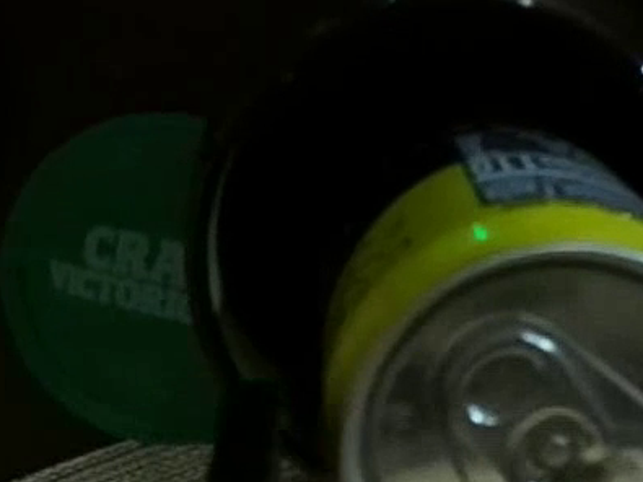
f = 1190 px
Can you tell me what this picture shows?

A dim close-up shows the top of a yellow can with a blue patch, a dark rounded shape around it, and a round green object with pale lettering on the left.

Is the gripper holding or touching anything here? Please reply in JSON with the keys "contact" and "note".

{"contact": "unclear", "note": "The image is too dark to tell whether the gripper is touching anything."}

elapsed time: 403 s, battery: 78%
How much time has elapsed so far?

403 s

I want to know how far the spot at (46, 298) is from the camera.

32.1 centimetres.

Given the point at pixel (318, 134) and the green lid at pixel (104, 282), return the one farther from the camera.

The green lid.

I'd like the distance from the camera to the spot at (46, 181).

31.6 centimetres.

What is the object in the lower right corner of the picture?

It is a drink can with a silver top and a pull tab, seen from its top end.

